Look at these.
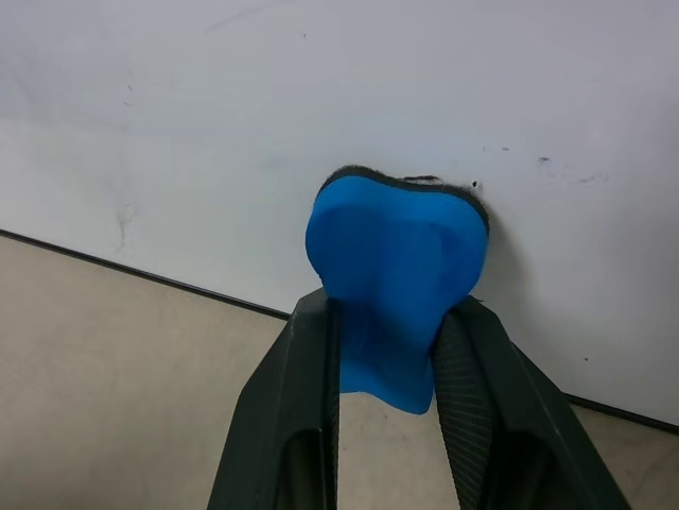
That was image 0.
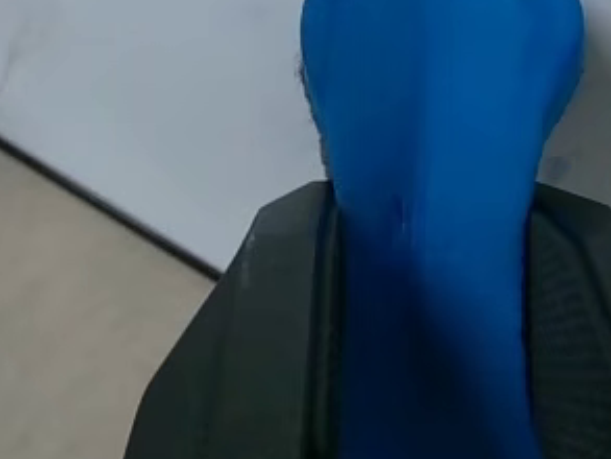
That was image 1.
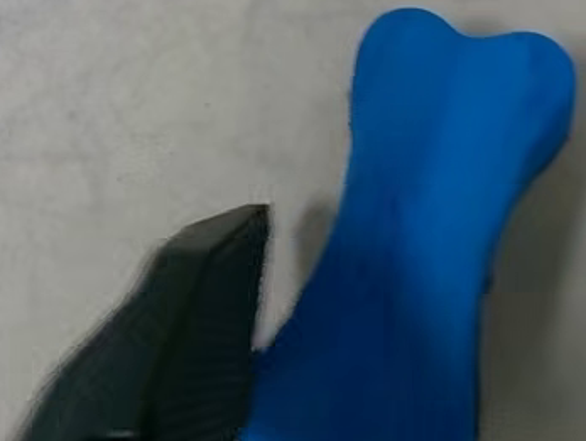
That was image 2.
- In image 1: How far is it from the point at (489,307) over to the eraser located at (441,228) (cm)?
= 1.0
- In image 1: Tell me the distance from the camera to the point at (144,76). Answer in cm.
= 15.1
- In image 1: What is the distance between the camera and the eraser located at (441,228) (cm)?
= 8.9
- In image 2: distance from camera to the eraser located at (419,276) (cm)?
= 9.5
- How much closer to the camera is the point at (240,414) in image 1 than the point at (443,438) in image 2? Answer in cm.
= 2.3
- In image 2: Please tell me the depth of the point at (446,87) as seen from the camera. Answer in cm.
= 10.3
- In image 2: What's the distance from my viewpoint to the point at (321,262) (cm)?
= 10.1
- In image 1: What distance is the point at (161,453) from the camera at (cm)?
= 6.5
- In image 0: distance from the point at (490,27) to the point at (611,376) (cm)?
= 9.0
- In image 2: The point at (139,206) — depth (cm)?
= 12.5
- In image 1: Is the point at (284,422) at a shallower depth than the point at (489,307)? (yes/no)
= yes
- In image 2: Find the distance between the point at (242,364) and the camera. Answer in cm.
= 8.9
